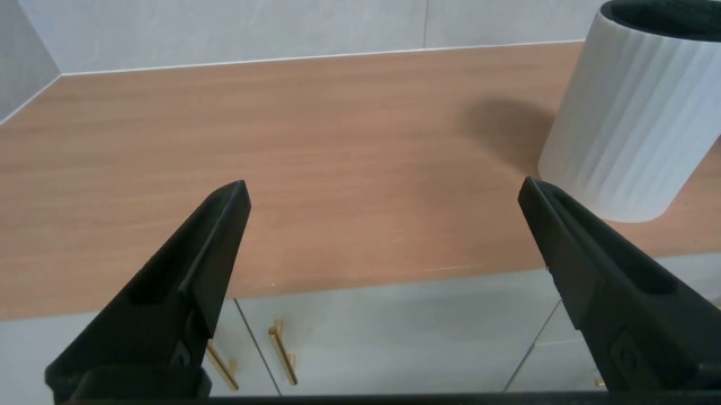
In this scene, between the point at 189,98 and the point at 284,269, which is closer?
the point at 284,269

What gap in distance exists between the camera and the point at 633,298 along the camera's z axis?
75 mm

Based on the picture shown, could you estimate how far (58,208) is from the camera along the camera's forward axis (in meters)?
0.460

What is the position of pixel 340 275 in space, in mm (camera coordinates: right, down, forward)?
(-20, 71, 376)

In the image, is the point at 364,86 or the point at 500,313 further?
the point at 364,86

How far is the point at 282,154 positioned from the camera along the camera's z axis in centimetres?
53.4

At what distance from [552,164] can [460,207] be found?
13.1cm

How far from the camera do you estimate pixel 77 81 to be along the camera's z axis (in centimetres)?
74.4

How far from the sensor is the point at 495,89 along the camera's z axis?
676 mm

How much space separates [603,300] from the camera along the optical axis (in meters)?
0.085

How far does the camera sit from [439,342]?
520mm

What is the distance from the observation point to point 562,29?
82.8cm

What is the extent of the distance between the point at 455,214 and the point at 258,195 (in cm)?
24.9

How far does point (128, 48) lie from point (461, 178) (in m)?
0.732

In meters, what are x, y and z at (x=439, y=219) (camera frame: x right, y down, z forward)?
(0.094, 0.016, 0.431)

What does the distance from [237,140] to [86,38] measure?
0.463 m

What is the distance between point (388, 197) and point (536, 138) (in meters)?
0.268

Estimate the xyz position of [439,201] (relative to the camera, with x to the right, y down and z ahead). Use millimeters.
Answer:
(99, -6, 453)

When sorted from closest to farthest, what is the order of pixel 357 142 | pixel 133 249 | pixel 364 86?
pixel 133 249 → pixel 357 142 → pixel 364 86

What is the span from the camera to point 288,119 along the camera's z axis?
606mm

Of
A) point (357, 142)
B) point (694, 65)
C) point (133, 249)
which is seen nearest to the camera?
point (694, 65)

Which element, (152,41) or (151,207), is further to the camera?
(152,41)

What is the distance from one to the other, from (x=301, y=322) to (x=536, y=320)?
33.4 cm
